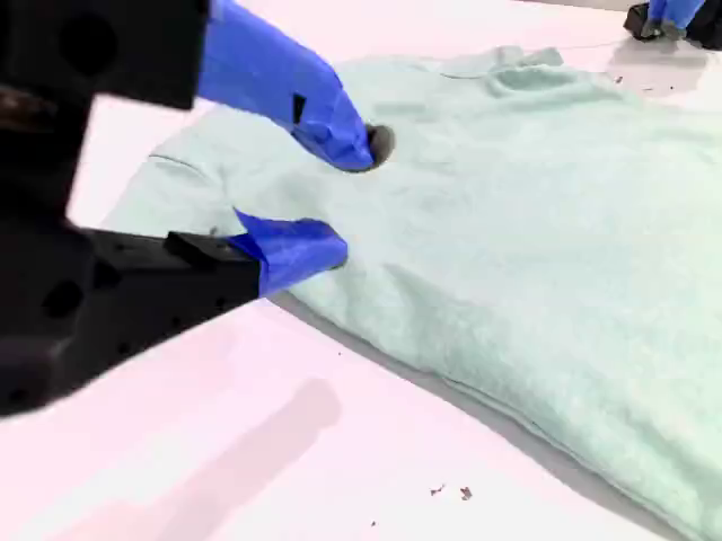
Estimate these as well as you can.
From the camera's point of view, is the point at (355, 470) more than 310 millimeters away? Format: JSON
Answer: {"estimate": false}
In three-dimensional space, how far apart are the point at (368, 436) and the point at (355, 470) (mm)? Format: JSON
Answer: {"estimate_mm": 10}
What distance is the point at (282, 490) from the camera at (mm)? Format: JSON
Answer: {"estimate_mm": 128}
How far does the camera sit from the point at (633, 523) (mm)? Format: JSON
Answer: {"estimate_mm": 122}
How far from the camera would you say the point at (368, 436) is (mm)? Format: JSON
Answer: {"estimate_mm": 139}
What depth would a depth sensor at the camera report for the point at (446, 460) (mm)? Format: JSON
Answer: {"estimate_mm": 134}
